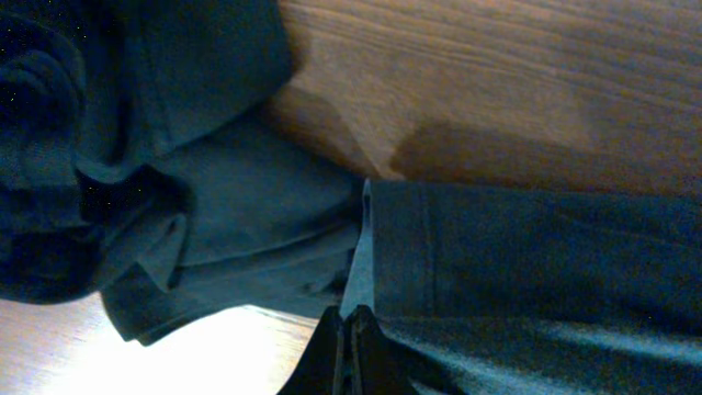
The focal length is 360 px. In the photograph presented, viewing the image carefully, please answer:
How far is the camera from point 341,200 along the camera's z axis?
0.167 metres

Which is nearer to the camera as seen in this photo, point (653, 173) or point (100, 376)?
point (653, 173)

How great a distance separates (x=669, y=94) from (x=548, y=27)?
5.7 centimetres

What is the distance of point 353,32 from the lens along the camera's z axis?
155 millimetres

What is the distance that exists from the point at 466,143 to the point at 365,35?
0.217 ft

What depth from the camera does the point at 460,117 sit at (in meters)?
0.161

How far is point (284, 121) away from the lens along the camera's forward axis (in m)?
0.174

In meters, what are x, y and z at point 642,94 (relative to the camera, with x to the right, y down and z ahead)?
(0.121, -0.043, 0.147)

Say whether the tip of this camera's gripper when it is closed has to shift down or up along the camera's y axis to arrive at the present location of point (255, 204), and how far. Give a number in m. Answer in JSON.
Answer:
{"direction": "up", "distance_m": 0.031}

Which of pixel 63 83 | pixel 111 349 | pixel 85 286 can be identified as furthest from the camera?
pixel 111 349

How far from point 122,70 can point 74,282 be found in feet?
0.313

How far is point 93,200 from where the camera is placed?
15.9 cm

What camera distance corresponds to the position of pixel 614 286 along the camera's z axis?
0.170m

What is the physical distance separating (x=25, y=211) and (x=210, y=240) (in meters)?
0.074

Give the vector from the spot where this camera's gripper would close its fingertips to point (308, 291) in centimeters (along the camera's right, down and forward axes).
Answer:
(-2.2, 1.7, 9.7)

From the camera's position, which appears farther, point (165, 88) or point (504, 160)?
point (504, 160)

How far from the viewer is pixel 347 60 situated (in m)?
0.160

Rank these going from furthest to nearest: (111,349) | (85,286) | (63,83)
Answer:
(111,349) → (85,286) → (63,83)

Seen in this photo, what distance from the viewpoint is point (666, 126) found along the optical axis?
0.491 ft

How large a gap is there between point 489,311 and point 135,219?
170 mm

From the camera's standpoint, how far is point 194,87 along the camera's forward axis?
0.144m

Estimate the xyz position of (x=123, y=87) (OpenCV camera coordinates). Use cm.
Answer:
(-8.8, -4.3, 13.6)

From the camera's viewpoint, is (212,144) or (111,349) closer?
(212,144)

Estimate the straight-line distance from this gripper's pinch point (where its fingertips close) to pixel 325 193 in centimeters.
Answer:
8.0

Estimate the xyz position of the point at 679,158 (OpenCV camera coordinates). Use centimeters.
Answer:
(14.2, -1.7, 15.3)

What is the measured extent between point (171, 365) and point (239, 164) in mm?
176

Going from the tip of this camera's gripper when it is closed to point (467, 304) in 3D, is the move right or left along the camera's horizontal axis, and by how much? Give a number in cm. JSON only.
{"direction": "right", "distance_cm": 5.6}
